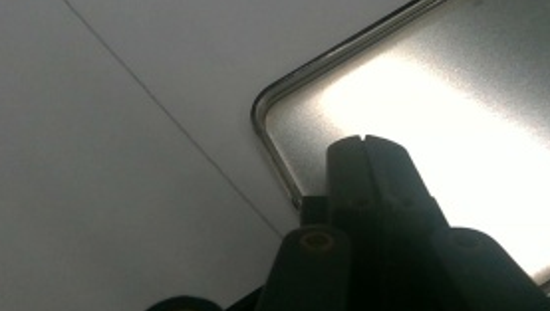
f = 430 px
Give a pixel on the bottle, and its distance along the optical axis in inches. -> I can't see the bottle here.
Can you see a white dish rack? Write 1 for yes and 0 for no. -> 0
